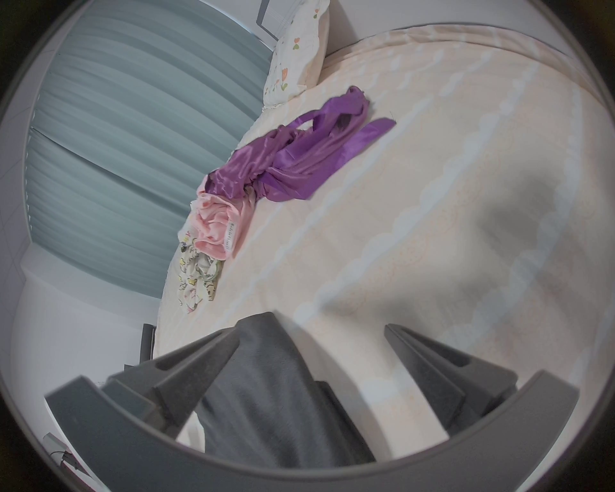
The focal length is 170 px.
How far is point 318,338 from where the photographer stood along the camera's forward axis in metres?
0.121

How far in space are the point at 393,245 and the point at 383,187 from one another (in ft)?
0.174

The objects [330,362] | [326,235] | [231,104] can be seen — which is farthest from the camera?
[231,104]

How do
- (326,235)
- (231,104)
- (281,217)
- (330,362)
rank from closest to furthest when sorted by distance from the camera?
(330,362) → (326,235) → (281,217) → (231,104)

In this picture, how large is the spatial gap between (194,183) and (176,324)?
130.8 centimetres

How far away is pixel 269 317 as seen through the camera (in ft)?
0.500

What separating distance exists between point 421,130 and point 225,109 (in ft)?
4.911

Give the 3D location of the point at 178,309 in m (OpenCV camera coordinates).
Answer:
(-0.468, 0.231, 0.491)

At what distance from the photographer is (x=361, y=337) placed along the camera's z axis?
0.100 m

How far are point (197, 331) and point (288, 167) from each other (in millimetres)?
370

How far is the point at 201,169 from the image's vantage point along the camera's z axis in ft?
4.032

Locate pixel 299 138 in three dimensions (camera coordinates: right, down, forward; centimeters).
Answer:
(-0.9, -13.9, 19.3)

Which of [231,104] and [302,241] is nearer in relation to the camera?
[302,241]

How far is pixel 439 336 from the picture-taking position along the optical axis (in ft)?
0.229

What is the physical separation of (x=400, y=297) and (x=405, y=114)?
0.611 feet

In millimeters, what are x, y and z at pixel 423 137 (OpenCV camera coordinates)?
(104, -97, 113)

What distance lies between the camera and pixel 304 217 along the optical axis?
187mm

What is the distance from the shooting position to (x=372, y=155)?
148mm

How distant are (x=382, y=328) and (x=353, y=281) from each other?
0.039 metres

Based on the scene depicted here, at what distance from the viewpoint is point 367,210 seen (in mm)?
133

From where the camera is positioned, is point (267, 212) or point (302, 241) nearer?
point (302, 241)

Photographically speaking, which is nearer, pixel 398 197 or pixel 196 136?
pixel 398 197

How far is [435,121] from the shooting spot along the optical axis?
10.8 cm
